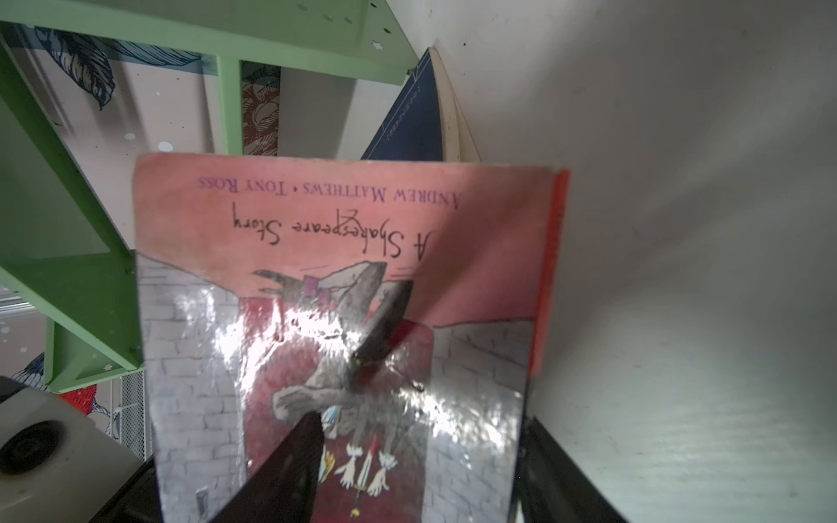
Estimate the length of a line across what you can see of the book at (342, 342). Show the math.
True size ≈ 12.0 cm
Endpoints: (143, 336), (536, 348)
Apparent size = sqrt((536 - 143)^2 + (348 - 336)^2) = 393 px
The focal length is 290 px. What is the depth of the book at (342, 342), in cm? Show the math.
Distance from the camera = focal length * true size / apparent size = 290 * 12.0 / 393 = 8.9 cm
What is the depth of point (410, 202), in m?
0.082
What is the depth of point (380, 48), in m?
0.201
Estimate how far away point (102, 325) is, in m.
0.346
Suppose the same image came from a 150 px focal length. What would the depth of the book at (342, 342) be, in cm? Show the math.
Distance from the camera = focal length * true size / apparent size = 150 * 12.0 / 393 = 4.6 cm
